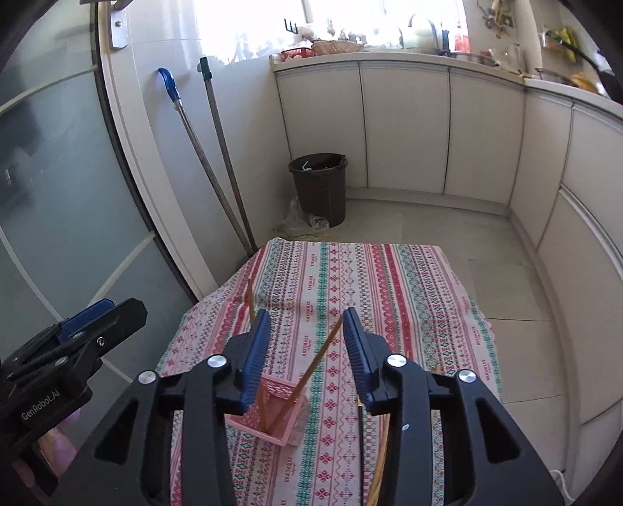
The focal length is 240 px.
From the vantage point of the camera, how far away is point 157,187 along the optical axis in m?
0.388

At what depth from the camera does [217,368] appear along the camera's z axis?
0.074 m

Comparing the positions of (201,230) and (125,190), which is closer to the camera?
(125,190)

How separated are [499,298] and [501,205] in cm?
61.3

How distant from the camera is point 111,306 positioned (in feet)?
0.468

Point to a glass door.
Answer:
(47, 175)

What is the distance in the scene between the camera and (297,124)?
1.060m

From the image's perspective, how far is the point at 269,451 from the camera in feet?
0.837

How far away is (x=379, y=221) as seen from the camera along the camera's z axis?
43.02 inches

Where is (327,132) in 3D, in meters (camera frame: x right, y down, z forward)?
(0.096, -0.602, 1.043)

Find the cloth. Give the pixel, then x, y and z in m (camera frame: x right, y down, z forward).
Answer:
(370, 280), at (0.127, 0.048, 0.472)

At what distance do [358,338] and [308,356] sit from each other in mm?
309

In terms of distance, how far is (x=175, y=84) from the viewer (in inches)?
17.59

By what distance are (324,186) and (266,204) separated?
261mm

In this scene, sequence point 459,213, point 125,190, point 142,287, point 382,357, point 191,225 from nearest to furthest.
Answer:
1. point 382,357
2. point 125,190
3. point 142,287
4. point 191,225
5. point 459,213

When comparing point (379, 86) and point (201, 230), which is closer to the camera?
point (201, 230)

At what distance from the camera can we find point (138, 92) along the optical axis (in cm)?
28.0

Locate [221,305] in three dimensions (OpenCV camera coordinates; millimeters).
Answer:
(-184, 104, 484)

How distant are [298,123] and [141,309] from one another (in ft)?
3.824
